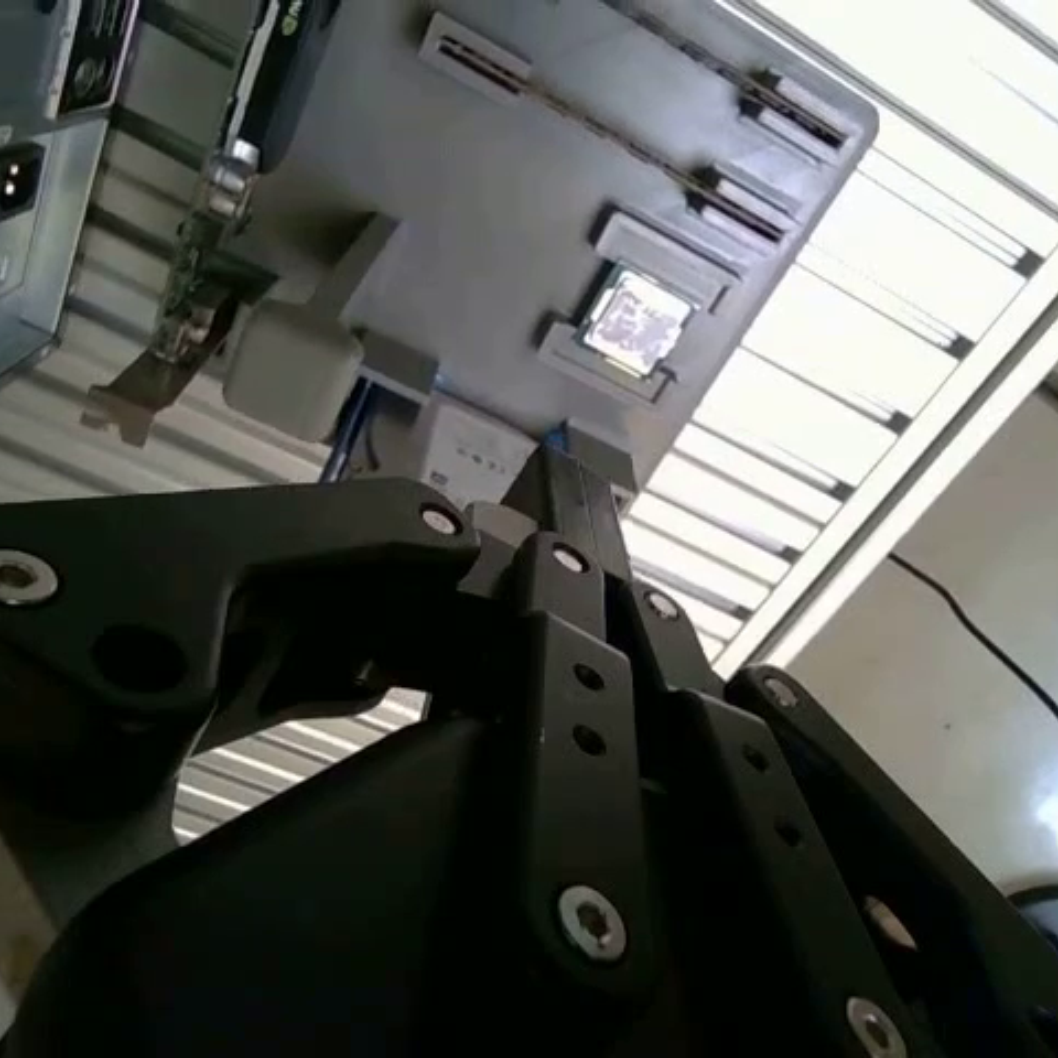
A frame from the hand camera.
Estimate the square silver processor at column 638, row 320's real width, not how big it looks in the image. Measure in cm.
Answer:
~3.6 centimetres
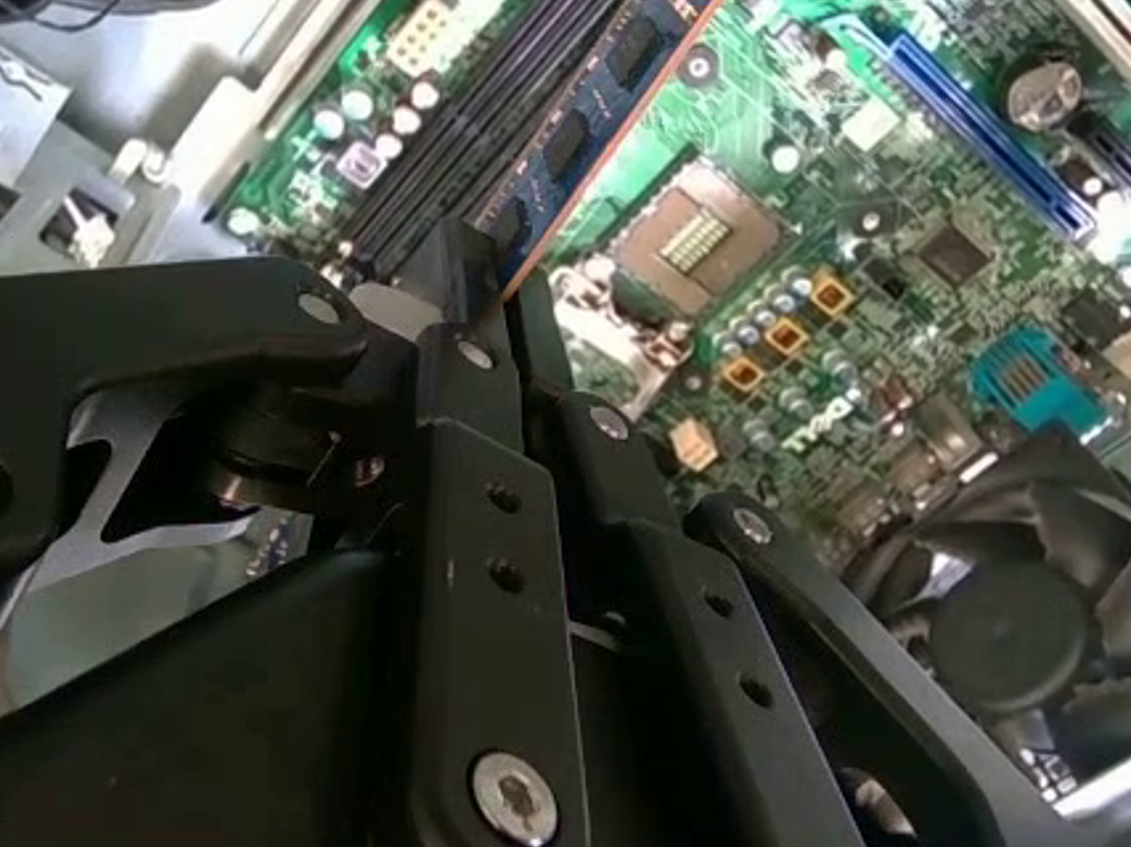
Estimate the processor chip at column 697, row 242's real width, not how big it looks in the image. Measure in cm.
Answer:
~4.0 centimetres
